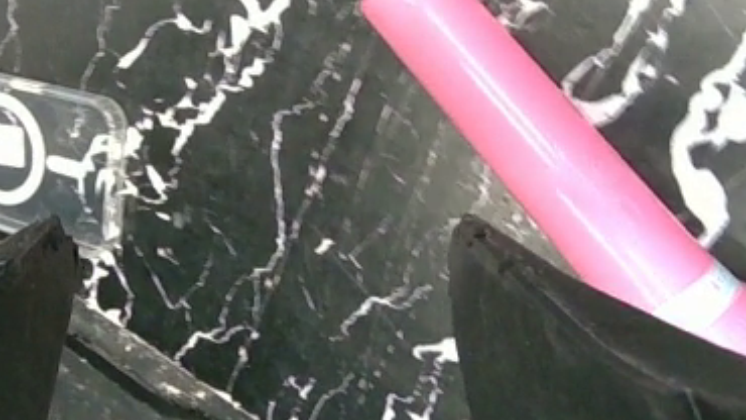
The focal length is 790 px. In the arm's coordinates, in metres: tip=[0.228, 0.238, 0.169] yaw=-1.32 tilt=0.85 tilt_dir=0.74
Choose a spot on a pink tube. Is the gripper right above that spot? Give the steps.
Pink tube: at (591, 202)
Where the gripper would land: (467, 132)
Error right in the image ≈ 0.046 m
Error up in the image ≈ -0.014 m
Image right, in the arm's axes = (cos(yaw), sin(yaw)) = (cos(-1.32), sin(-1.32)) = (0.248, -0.969)
Image up, in the arm's axes = (-sin(yaw), cos(yaw)) = (0.969, 0.248)
Move = error right × image right + error up × image up = 0.046 × (0.248, -0.969) + (-0.014) × (0.969, 0.248) = (-0.002, -0.048) m
Goal = tip + move = (0.228, 0.238) + (-0.002, -0.048) = (0.226, 0.190) m
Length of the move = √((-0.002)² + (-0.048)²) = 0.048 m
Lined up (within 0.02 m)? 0.048 ≥ 0.02, so no
